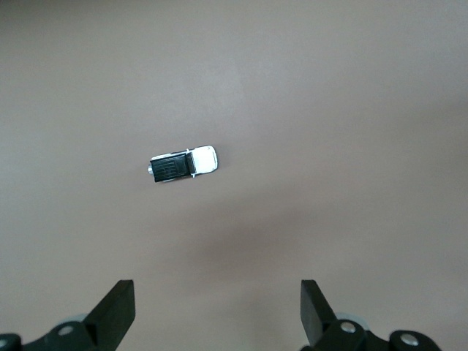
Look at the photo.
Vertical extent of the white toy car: 4.2 centimeters
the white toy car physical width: 4.7 centimeters
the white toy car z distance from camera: 54.7 centimeters
